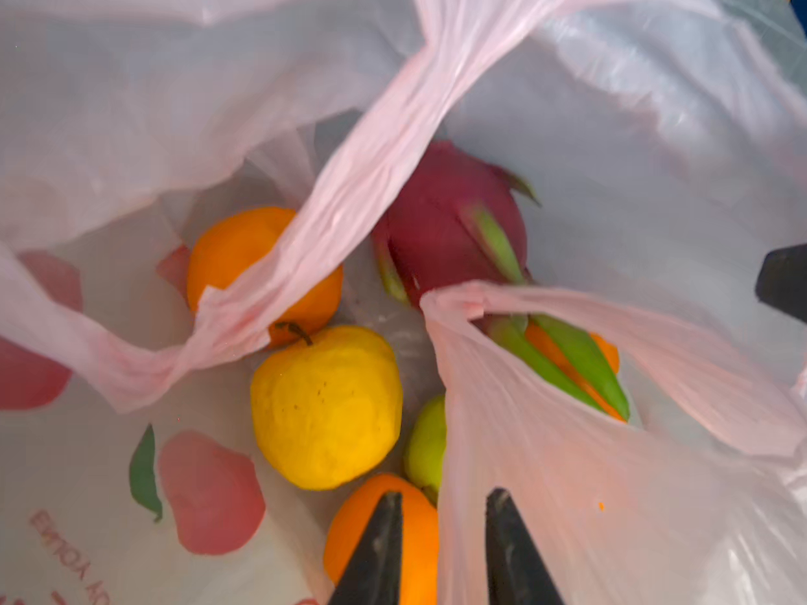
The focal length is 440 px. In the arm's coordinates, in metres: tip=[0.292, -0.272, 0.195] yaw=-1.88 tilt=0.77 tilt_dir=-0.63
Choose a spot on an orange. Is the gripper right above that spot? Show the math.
Orange: at (420, 529)
Going straight down, the gripper lands at: (367, 451)
Offset right in the image ≈ 0.028 m
Offset up in the image ≈ -0.034 m
Image right, in the arm's axes = (cos(yaw), sin(yaw)) = (cos(-1.88), sin(-1.88)) = (-0.304, -0.953)
Image up, in the arm's axes = (-sin(yaw), cos(yaw)) = (0.953, -0.304)
Move = offset right * image right + offset up * image up = 0.028 * (-0.304, -0.953) + (-0.034) * (0.953, -0.304) = (-0.041, -0.016) m
Goal = tip + move = (0.292, -0.272) + (-0.041, -0.016) = (0.251, -0.288) m
Distance to move = sqrt((-0.041)^2 + (-0.016)^2) = 0.044 m
Lined up (within 0.02 m)? 0.044 >= 0.02, so no
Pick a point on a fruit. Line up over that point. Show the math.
Fruit: at (325, 389)
Going straight down, the gripper lands at: (367, 451)
Offset right in the image ≈ -0.020 m
Offset up in the image ≈ 0.026 m
Image right, in the arm's axes = (cos(yaw), sin(yaw)) = (cos(-1.88), sin(-1.88)) = (-0.304, -0.953)
Image up, in the arm's axes = (-sin(yaw), cos(yaw)) = (0.953, -0.304)
Move = offset right * image right + offset up * image up = -0.020 * (-0.304, -0.953) + 0.026 * (0.953, -0.304) = (0.031, 0.011) m
Goal = tip + move = (0.292, -0.272) + (0.031, 0.011) = (0.323, -0.261) m
Distance to move = sqrt(0.031^2 + 0.011^2) = 0.033 m
Already lined up (within 0.02 m)? 0.033 >= 0.02, so no
